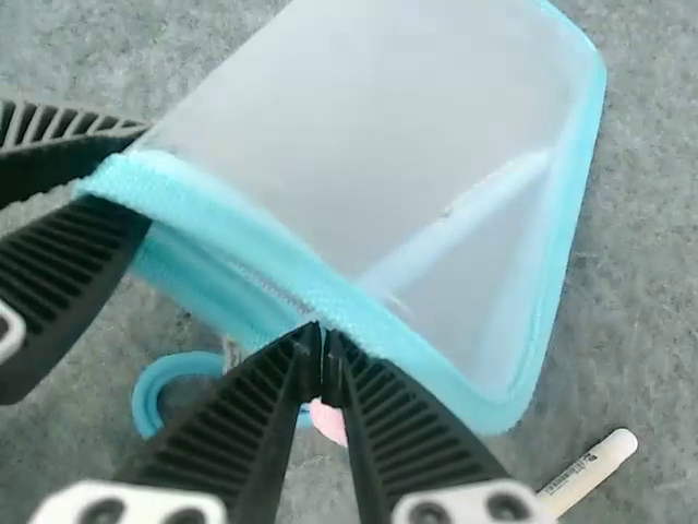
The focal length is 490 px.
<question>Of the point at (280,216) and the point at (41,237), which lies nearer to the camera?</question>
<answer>point at (41,237)</answer>
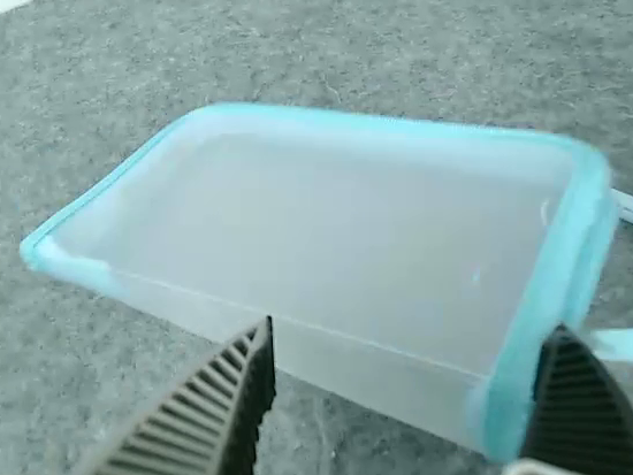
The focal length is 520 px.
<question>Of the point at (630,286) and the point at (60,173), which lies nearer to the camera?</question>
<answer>point at (630,286)</answer>
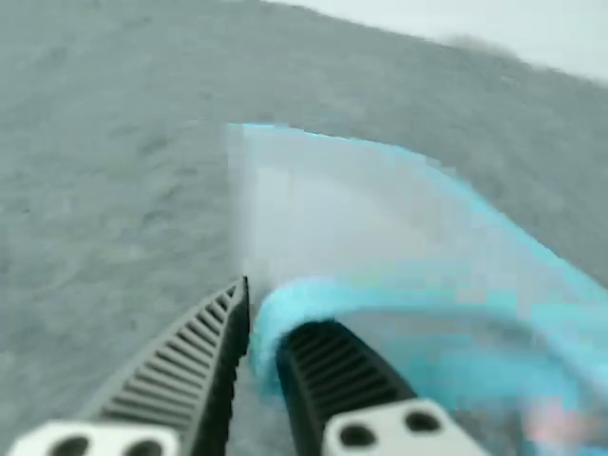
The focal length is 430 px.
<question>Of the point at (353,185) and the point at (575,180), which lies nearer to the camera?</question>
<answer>point at (353,185)</answer>
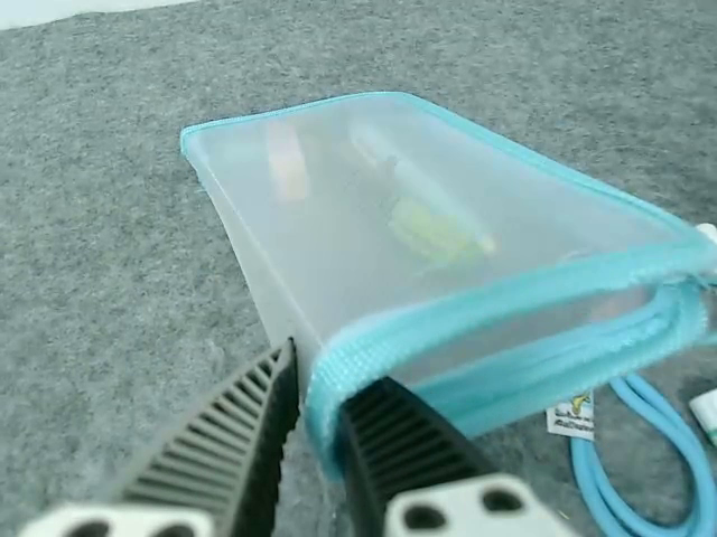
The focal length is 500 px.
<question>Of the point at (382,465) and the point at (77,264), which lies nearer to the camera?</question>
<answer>point at (382,465)</answer>
